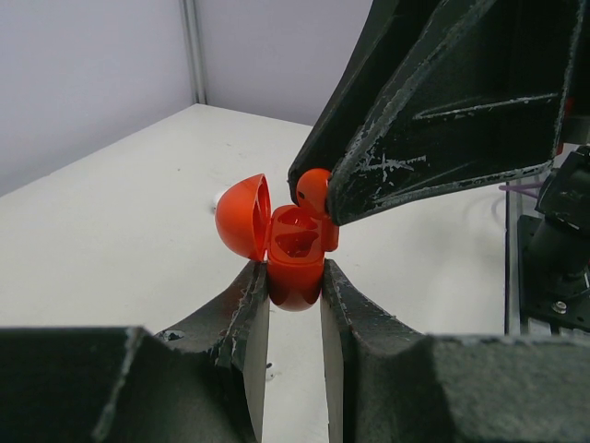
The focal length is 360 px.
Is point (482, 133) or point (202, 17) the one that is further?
point (202, 17)

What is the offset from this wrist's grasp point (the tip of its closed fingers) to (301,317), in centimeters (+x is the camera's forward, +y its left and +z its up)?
(22.9, -0.7, -7.8)

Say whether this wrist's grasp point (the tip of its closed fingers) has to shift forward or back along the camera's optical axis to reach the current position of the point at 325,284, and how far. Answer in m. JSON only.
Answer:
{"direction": "back", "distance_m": 0.031}

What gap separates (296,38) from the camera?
2.440 ft

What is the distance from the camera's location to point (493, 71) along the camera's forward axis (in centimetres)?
11.0

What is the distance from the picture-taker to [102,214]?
513 millimetres

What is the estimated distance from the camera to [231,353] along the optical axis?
67mm

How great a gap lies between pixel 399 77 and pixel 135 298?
37.6 centimetres

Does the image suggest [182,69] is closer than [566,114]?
No

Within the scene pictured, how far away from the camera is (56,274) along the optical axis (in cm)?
41.9

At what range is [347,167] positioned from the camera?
0.333 ft

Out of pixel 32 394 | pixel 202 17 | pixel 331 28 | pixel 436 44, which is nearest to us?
pixel 32 394

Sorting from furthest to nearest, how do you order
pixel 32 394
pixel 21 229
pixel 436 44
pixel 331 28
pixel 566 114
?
pixel 331 28 → pixel 21 229 → pixel 566 114 → pixel 436 44 → pixel 32 394

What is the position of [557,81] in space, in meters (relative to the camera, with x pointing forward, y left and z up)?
(0.108, -0.079, 0.043)

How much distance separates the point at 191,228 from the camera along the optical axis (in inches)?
19.40

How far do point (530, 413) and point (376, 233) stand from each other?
0.474m

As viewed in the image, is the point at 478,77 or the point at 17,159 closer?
the point at 478,77

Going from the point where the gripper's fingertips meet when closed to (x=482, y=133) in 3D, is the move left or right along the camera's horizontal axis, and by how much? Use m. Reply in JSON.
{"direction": "right", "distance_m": 0.060}

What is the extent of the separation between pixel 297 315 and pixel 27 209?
431 millimetres

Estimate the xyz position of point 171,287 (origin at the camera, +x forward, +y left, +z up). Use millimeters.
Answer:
(408, 139, -70)

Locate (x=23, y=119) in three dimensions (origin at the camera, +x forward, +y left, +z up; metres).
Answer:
(0.566, 0.430, 0.167)

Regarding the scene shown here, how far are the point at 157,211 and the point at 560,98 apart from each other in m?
0.500

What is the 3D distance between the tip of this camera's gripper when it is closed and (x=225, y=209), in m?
0.041

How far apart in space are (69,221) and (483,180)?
0.536 metres

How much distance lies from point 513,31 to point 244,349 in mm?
118

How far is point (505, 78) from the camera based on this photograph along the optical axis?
0.368 ft

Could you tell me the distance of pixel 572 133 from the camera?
121mm
